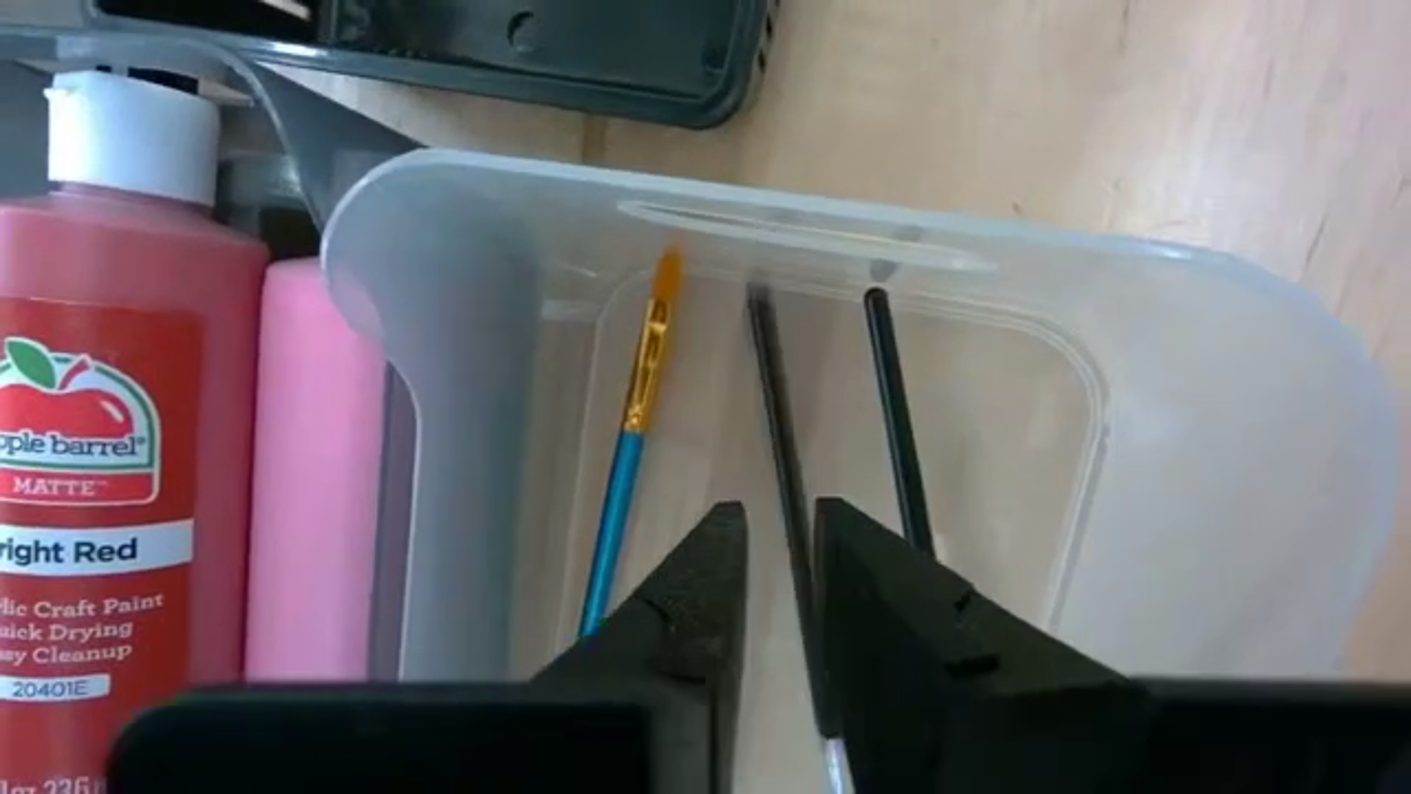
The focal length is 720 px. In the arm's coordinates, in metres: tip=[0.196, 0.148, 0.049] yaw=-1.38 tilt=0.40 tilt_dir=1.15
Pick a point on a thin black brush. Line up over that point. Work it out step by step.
Thin black brush: pixel (774, 404)
Going straight down, the gripper lands at: (841, 454)
Offset right in the image ≈ -0.016 m
Offset up in the image ≈ 0.011 m
Image right, in the arm's axes = (cos(yaw), sin(yaw)) = (cos(-1.38), sin(-1.38)) = (0.190, -0.982)
Image up, in the arm's axes = (-sin(yaw), cos(yaw)) = (0.982, 0.190)
Move = offset right × image right + offset up × image up = -0.016 × (0.190, -0.982) + 0.011 × (0.982, 0.190) = (0.008, 0.018) m
New position = tip + move = (0.196, 0.148) + (0.008, 0.018) = (0.204, 0.166) m
Length of the move = √(0.008² + 0.018²) = 0.01970 m
Lined up already (within 0.02 m)? 0.01970 < 0.02, so yes
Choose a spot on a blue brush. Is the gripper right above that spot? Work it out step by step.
Blue brush: pixel (629, 473)
Going straight down, the gripper lands at: (841, 454)
Offset right in the image ≈ -0.052 m
Offset up in the image ≈ -0.007 m
Image right, in the arm's axes = (cos(yaw), sin(yaw)) = (cos(-1.38), sin(-1.38)) = (0.190, -0.982)
Image up, in the arm's axes = (-sin(yaw), cos(yaw)) = (0.982, 0.190)
Move = offset right × image right + offset up × image up = -0.052 × (0.190, -0.982) + (-0.007) × (0.982, 0.190) = (-0.017, 0.050) m
New position = tip + move = (0.196, 0.148) + (-0.017, 0.050) = (0.179, 0.198) m
Length of the move = √((-0.017)² + 0.050²) = 0.053 m
Lined up (within 0.02 m)? 0.053 ≥ 0.02, so no
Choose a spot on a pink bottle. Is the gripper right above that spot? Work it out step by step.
Pink bottle: pixel (320, 486)
Going straight down, the gripper lands at: (841, 454)
Offset right in the image ≈ -0.099 m
Offset up in the image ≈ -0.002 m
Image right, in the arm's axes = (cos(yaw), sin(yaw)) = (cos(-1.38), sin(-1.38)) = (0.190, -0.982)
Image up, in the arm's axes = (-sin(yaw), cos(yaw)) = (0.982, 0.190)
Move = offset right × image right + offset up × image up = -0.099 × (0.190, -0.982) + (-0.002) × (0.982, 0.190) = (-0.021, 0.097) m
New position = tip + move = (0.196, 0.148) + (-0.021, 0.097) = (0.175, 0.245) m
Length of the move = √((-0.021)² + 0.097²) = 0.099 m
Lined up (within 0.02 m)? 0.099 ≥ 0.02, so no
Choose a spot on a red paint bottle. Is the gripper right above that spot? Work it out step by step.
Red paint bottle: pixel (100, 444)
Going straight down, the gripper lands at: (841, 454)
Offset right in the image ≈ -0.127 m
Offset up in the image ≈ 0.008 m
Image right, in the arm's axes = (cos(yaw), sin(yaw)) = (cos(-1.38), sin(-1.38)) = (0.190, -0.982)
Image up, in the arm's axes = (-sin(yaw), cos(yaw)) = (0.982, 0.190)
Move = offset right × image right + offset up × image up = -0.127 × (0.190, -0.982) + 0.008 × (0.982, 0.190) = (-0.016, 0.126) m
New position = tip + move = (0.196, 0.148) + (-0.016, 0.126) = (0.180, 0.274) m
Length of the move = √((-0.016)² + 0.126²) = 0.127 m
Lined up (within 0.02 m)? 0.127 ≥ 0.02, so no
